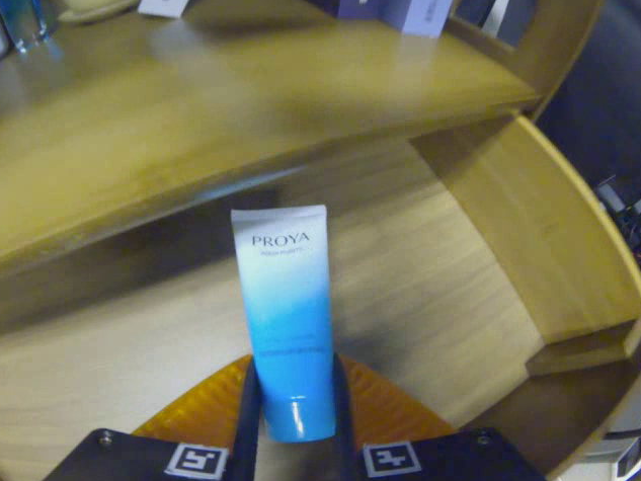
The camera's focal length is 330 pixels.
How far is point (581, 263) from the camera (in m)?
0.14
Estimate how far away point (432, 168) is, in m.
0.26
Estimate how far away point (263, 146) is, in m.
0.11
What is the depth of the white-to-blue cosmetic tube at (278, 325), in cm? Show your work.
Actual size ≈ 3.8 cm
Edge pixels: (247, 327), (331, 322)
Size in the image = √((331 − 247)² + (327 − 322)²) = 84 px
Distance = focal length × actual size / size in the image = 330 × 3.8 / 84 = 14.9 cm
